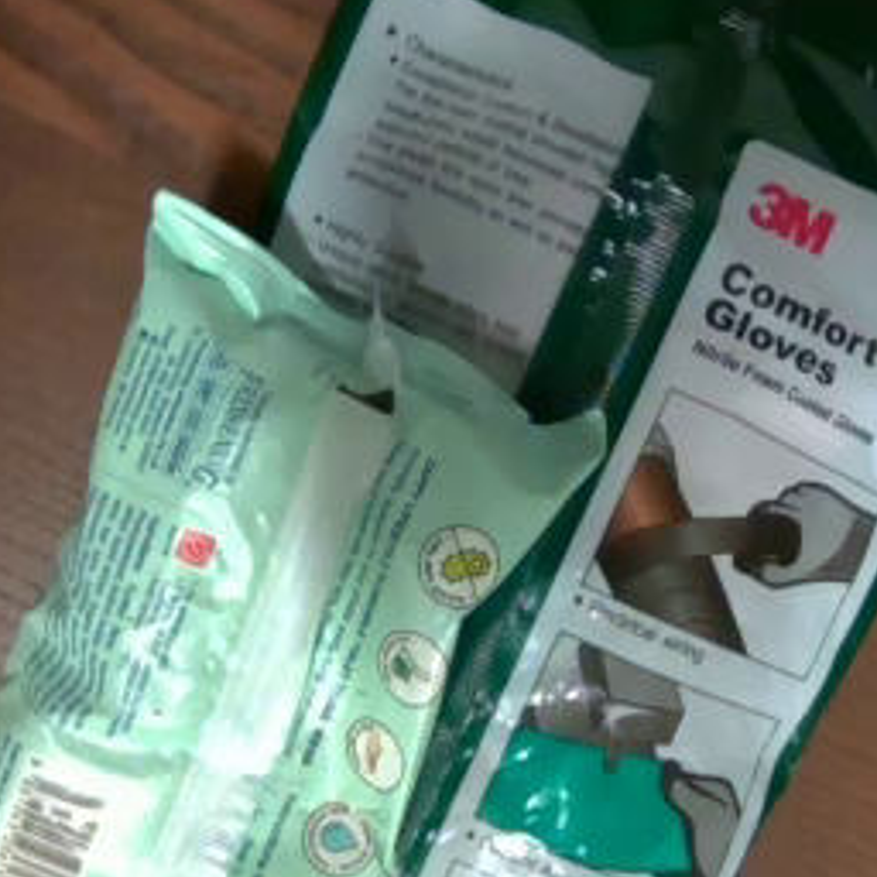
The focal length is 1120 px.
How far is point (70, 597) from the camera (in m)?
0.178
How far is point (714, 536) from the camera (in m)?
0.203
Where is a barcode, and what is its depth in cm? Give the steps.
Position in the image: (53, 827)
Edges: (5, 825), (83, 853)
Size in pixels = √((83 - 5)² + (853 - 825)²) = 83 px
Actual size ≈ 1.3 cm
Depth = focal length × actual size / size in pixels = 1120 × 1.3 / 83 = 17.5 cm
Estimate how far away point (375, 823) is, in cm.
18.9
